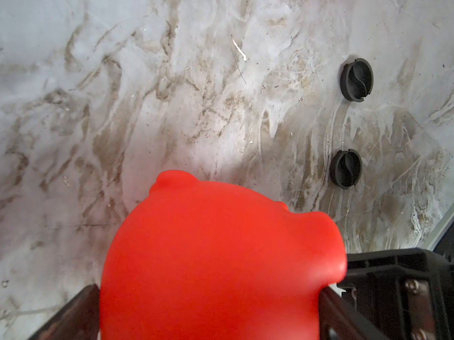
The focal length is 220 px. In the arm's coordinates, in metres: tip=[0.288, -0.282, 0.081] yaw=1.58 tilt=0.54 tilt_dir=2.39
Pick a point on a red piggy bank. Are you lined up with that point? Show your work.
Red piggy bank: pixel (220, 265)
Where the gripper would land: (208, 295)
Gap right in the image ≈ -0.003 m
Gap up in the image ≈ 0.020 m
Image right, in the arm's axes = (cos(yaw), sin(yaw)) = (cos(1.58), sin(1.58)) = (-0.009, 1.000)
Image up, in the arm's axes = (-sin(yaw), cos(yaw)) = (-1.000, -0.009)
Move = gap right × image right + gap up × image up = -0.003 × (-0.009, 1.000) + 0.020 × (-1.000, -0.009) = (-0.020, -0.003) m
Goal = tip + move = (0.288, -0.282) + (-0.020, -0.003) = (0.268, -0.285) m
Distance to move = √((-0.020)² + (-0.003)²) = 0.02022 m
Lined up (within 0.02 m)? 0.02022 ≥ 0.02, so no
